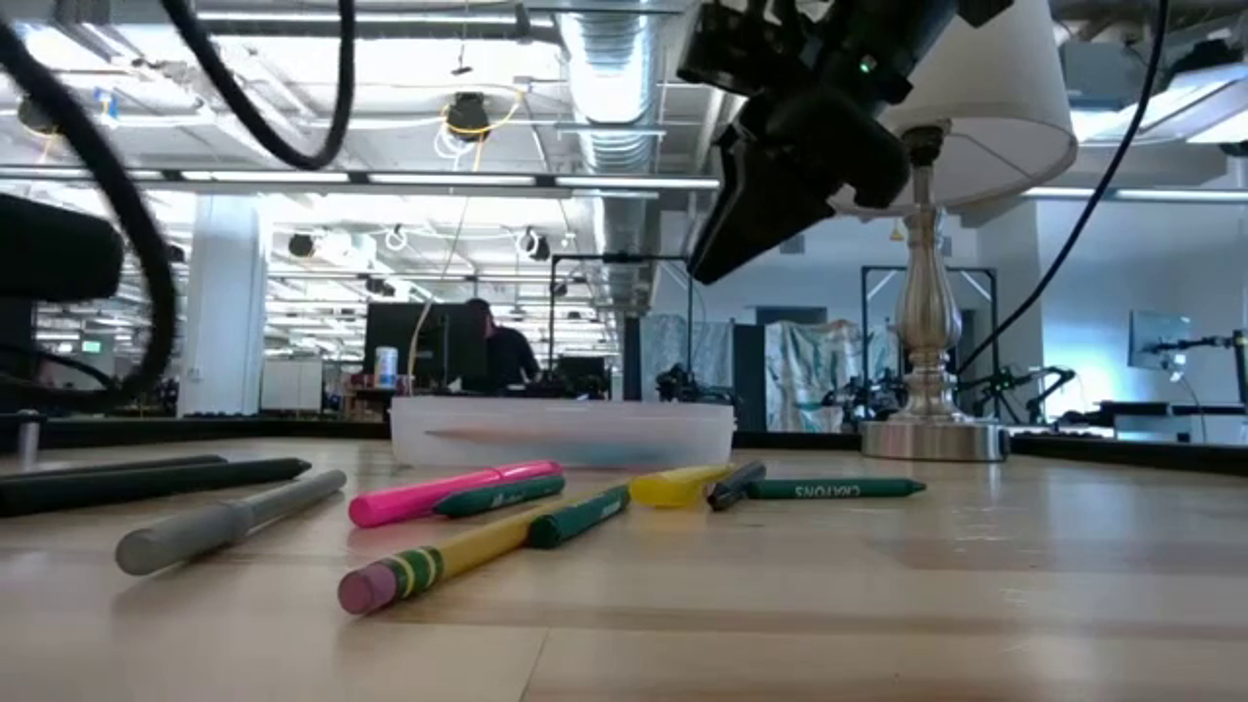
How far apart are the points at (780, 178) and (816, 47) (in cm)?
7.0
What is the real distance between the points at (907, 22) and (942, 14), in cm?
2.2
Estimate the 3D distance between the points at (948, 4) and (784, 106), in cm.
11.9
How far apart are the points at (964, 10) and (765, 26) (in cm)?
13.3
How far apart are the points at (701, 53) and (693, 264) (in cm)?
11.6
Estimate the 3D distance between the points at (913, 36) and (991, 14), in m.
0.055
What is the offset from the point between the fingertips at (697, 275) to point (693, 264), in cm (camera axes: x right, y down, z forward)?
-0.1, -0.8, 0.9
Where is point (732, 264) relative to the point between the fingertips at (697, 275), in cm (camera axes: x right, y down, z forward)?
1.7, -0.4, -2.0
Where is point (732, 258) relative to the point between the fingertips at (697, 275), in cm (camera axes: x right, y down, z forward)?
1.7, -0.7, -2.2
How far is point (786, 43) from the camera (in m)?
0.312
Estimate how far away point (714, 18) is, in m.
0.307
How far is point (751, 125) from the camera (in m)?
0.406
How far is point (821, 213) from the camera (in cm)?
32.7
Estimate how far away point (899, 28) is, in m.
0.318
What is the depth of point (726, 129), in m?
0.405
